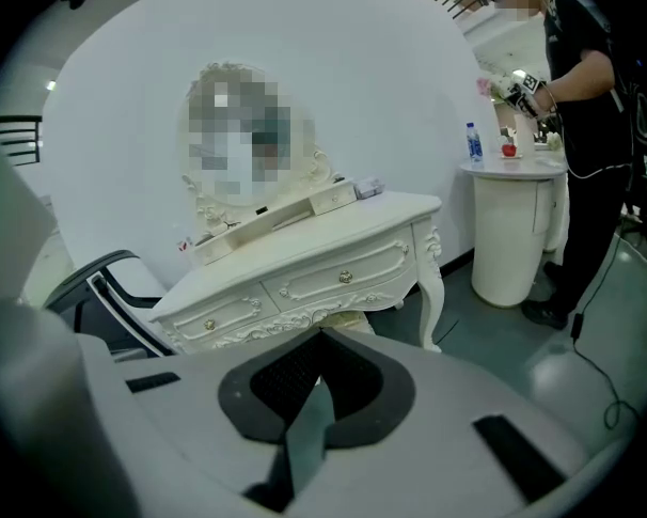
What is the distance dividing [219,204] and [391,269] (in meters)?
0.73

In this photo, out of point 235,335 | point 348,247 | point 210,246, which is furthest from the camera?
point 210,246

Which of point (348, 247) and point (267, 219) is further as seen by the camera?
point (267, 219)

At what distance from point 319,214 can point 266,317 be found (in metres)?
0.41

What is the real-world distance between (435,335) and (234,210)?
1195 mm

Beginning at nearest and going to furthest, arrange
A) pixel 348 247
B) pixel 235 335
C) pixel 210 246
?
1. pixel 348 247
2. pixel 235 335
3. pixel 210 246

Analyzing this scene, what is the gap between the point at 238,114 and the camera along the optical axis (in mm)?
511

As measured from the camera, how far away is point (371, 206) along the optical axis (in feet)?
1.52

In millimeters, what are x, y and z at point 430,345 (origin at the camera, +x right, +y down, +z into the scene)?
(500, 407, 631)

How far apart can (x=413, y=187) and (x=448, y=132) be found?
407 mm

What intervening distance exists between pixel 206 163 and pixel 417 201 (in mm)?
859

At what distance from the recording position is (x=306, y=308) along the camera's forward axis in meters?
0.43

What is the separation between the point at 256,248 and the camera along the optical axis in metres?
0.53

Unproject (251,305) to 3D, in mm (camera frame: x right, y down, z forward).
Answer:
(-194, 129, 408)

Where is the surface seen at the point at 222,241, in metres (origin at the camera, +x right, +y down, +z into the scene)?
(-0.414, -0.067, 0.594)

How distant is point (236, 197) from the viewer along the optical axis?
626 millimetres

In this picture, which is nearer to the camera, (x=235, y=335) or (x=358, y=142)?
(x=235, y=335)

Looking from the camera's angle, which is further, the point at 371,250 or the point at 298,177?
the point at 298,177

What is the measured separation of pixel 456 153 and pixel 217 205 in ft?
4.24

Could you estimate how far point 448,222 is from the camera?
2.810ft

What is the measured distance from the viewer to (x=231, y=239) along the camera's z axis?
2.042 feet

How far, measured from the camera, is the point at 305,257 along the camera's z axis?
1.135 feet

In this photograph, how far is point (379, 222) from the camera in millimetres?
343
